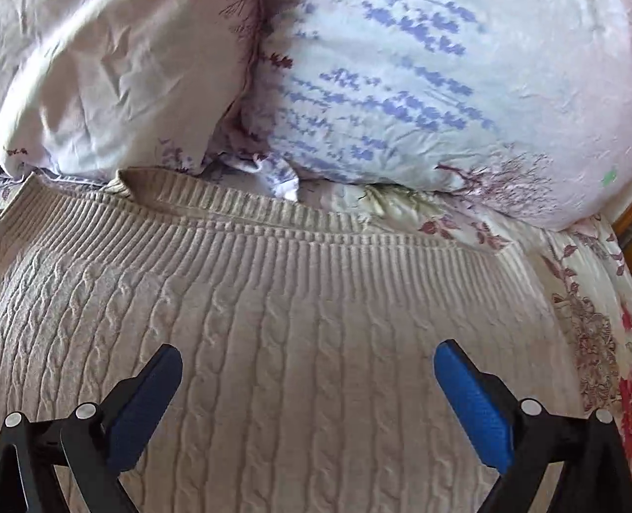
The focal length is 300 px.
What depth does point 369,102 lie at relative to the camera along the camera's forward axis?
0.575ft

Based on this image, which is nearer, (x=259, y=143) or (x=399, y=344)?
(x=399, y=344)

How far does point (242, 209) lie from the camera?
0.209 meters

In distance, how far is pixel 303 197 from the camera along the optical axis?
0.226 meters

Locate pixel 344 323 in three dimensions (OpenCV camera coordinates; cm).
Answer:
(1.6, 3.7, 16.4)

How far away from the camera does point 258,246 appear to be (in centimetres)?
19.2

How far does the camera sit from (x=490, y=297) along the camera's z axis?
0.196 m

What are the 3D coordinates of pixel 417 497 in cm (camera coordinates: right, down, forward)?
(4.6, 10.7, 9.8)

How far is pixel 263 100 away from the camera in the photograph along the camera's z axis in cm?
19.2

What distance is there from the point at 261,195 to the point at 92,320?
0.144m

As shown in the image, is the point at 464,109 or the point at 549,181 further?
the point at 549,181

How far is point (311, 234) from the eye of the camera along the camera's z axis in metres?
0.204

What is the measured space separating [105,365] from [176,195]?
0.127 metres

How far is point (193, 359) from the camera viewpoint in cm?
13.1

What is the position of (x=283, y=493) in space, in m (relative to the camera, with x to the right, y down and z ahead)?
(-0.012, 0.095, 0.095)

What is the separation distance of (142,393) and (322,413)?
3.22 inches

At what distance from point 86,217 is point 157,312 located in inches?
4.19

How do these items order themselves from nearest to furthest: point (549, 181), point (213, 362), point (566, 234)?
1. point (213, 362)
2. point (549, 181)
3. point (566, 234)

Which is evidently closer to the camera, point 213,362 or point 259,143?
point 213,362

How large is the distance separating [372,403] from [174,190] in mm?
186

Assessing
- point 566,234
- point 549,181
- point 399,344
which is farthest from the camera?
point 566,234

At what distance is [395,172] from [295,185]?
7.6 cm

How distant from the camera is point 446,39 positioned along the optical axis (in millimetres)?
131
